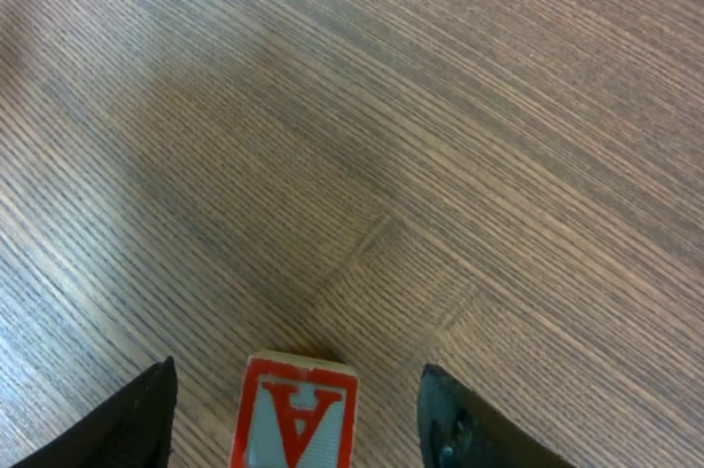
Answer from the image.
How far should the end effector advance along its axis to be level with the red-lettered block at column 299, row 421?
0.3 inches.
Estimate the sideways and vertical offset of the red-lettered block at column 299, row 421 from the gripper's line of sight.
Right: 0.0 inches, down: 0.7 inches.
